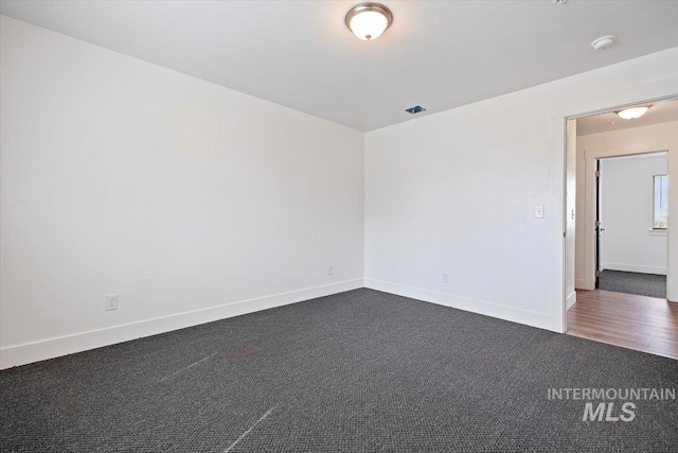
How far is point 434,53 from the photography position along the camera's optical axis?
2.61 metres

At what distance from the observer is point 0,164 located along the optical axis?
2227mm

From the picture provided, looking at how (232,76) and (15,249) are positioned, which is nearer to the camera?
(15,249)

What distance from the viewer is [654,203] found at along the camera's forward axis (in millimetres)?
6414

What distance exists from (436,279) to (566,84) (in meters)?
2.49

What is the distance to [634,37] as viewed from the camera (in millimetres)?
2346

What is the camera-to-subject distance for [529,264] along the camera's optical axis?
10.8 feet

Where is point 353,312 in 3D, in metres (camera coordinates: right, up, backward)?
(0.17, -1.00, -3.65)

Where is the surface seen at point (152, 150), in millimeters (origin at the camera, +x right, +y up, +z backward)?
(-1728, 705, -2900)

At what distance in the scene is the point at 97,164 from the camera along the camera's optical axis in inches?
103

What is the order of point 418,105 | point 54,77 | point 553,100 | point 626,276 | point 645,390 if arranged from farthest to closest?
point 626,276
point 418,105
point 553,100
point 54,77
point 645,390

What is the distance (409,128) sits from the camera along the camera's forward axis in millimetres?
4379

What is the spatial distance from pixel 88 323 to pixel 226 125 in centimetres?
222

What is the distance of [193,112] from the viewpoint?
315 centimetres

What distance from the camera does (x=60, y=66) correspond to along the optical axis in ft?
8.04

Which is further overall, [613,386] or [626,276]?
[626,276]

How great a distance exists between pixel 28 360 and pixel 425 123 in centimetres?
458

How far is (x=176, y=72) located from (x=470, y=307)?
404 centimetres

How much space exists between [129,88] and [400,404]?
3286mm

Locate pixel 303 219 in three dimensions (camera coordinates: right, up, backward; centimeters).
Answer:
(-47, 10, -417)

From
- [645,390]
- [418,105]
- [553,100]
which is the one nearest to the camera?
[645,390]

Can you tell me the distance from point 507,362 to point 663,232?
21.5 feet

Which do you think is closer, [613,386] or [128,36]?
[613,386]
